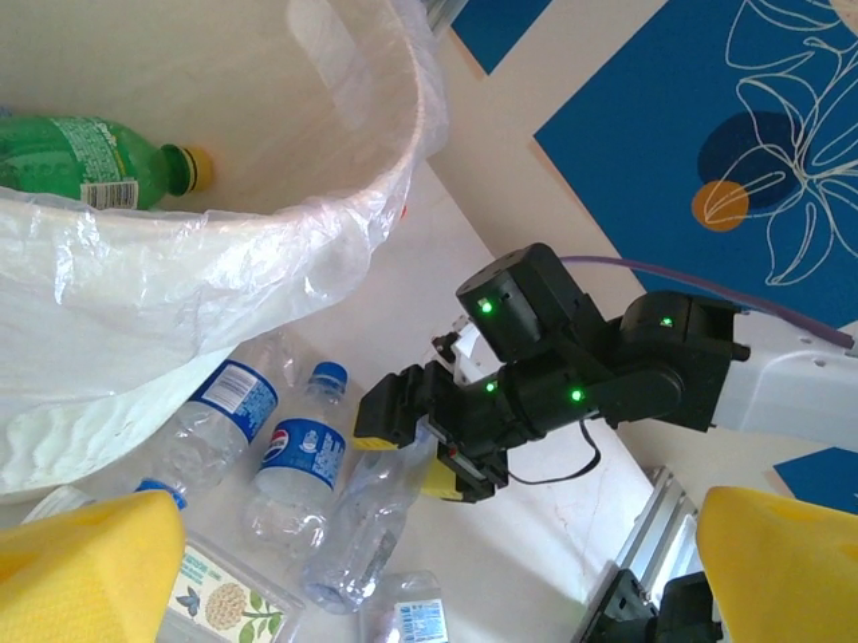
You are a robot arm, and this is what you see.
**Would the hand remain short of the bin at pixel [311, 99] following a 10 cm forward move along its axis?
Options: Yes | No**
Yes

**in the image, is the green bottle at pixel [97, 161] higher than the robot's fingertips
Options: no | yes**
yes

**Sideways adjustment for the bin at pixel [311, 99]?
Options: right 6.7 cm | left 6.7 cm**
left 6.7 cm

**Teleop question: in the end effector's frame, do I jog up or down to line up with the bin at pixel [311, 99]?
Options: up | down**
up

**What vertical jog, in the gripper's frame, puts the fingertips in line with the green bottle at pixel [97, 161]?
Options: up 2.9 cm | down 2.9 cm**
up 2.9 cm

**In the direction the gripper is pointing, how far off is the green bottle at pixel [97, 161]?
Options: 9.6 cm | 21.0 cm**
21.0 cm

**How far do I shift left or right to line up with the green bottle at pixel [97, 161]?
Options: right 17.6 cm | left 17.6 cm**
left 17.6 cm

